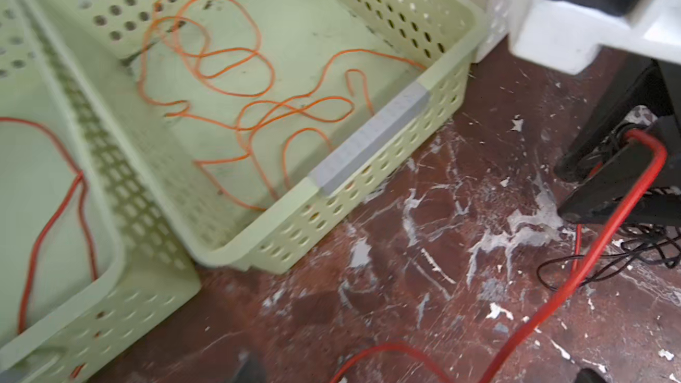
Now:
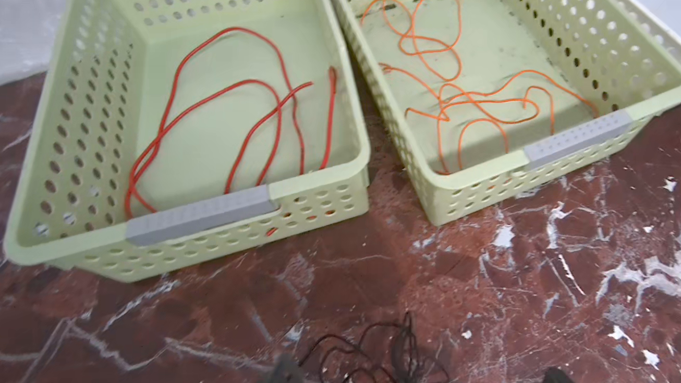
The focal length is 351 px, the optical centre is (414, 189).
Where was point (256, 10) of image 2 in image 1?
[6, 88]
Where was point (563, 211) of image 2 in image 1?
[417, 198]
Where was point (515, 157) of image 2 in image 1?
[304, 187]
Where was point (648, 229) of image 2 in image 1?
[505, 182]
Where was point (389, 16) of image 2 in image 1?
[180, 37]
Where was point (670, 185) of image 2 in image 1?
[518, 124]
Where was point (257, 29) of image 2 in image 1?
[10, 114]
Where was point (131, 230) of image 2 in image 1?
out of view
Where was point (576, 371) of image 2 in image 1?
[462, 372]
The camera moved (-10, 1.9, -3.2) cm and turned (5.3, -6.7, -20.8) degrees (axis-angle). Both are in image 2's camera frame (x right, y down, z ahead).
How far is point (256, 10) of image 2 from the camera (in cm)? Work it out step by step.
Same point in image 1: (6, 88)
Lens distortion: small, but non-square pixels can throw off triangulation
Depth by eye ≈ 39.6 cm
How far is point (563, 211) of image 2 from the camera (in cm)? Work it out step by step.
Same point in image 1: (417, 198)
Lens distortion: small
Corrected for the turn = (417, 198) rotated by (-5.3, 6.7, 20.8) degrees = (448, 238)
Shift in x = 448 - 563 = -115 px
Pixels from centre = 448 - 414 = 34 px
Depth = (focal length × move right - pixels from centre × move ahead) / shift = (351 × (-10) - 34 × (-3.2)) / (-115) = (-3510 - (-108.8)) / (-115) = -3401.2 / (-115) = 29.6 cm
